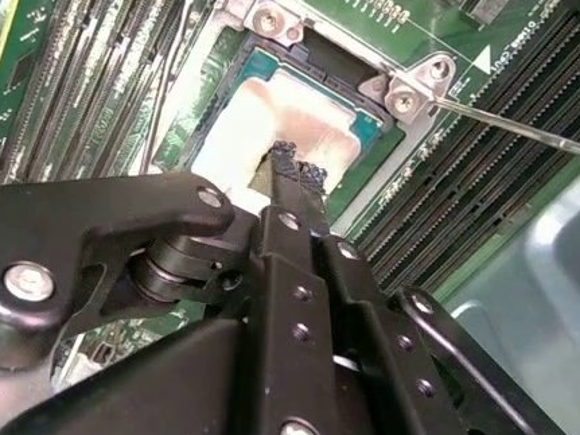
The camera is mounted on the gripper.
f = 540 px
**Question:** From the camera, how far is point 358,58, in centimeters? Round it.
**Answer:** about 16 cm

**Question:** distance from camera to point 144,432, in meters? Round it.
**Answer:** about 0.06 m

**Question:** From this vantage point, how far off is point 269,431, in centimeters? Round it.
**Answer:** about 6 cm

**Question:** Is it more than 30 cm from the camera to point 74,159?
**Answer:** no

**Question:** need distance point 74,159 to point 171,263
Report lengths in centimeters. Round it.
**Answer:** about 9 cm

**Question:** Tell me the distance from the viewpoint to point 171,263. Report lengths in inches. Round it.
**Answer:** about 4 in

